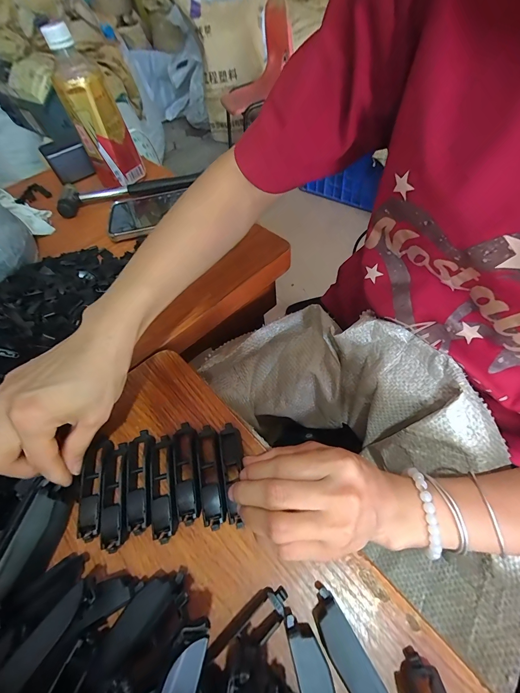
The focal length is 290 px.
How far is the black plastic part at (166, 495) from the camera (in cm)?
23.3
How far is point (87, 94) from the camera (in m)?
0.402
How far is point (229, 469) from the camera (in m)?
0.229
